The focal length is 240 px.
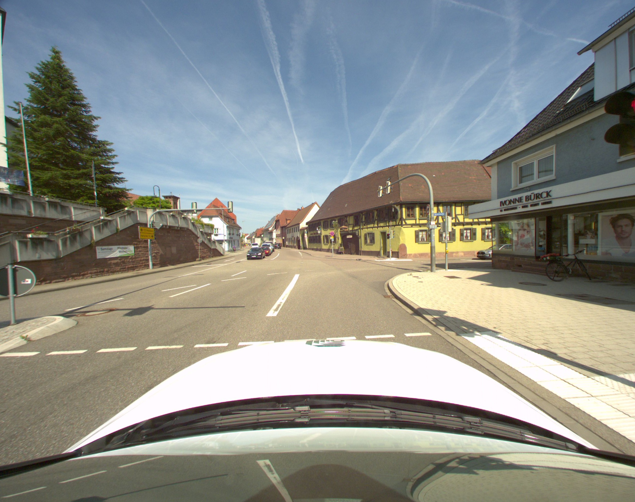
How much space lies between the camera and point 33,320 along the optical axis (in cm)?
487

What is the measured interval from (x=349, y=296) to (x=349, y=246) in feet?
95.5

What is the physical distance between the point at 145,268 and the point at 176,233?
21.1 ft

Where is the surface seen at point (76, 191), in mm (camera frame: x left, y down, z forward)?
(21701, -5070, 21032)

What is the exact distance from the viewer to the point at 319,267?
1961cm

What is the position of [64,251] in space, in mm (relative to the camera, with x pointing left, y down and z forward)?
(14681, 104, 13566)

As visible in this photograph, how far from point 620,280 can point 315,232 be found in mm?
41355

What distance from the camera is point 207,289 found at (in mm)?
9578

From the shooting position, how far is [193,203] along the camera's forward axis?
2130cm

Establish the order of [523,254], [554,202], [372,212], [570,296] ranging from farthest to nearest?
[372,212]
[523,254]
[554,202]
[570,296]

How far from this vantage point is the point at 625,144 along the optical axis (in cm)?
238

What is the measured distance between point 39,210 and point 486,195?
2758cm

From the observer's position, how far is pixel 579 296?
6364 millimetres

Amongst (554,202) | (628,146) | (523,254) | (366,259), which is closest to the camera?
(628,146)

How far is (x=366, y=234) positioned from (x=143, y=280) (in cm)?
2513

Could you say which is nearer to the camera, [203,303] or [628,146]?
[628,146]

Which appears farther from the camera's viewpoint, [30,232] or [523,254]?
[30,232]

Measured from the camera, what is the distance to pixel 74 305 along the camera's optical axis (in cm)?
703

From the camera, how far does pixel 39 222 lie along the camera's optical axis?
1493 centimetres

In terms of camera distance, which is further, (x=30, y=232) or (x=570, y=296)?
(x=30, y=232)

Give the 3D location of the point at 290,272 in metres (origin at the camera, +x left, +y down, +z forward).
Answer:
(2.04, 1.47, 15.21)

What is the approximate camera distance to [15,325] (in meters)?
4.60

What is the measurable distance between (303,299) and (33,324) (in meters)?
5.73
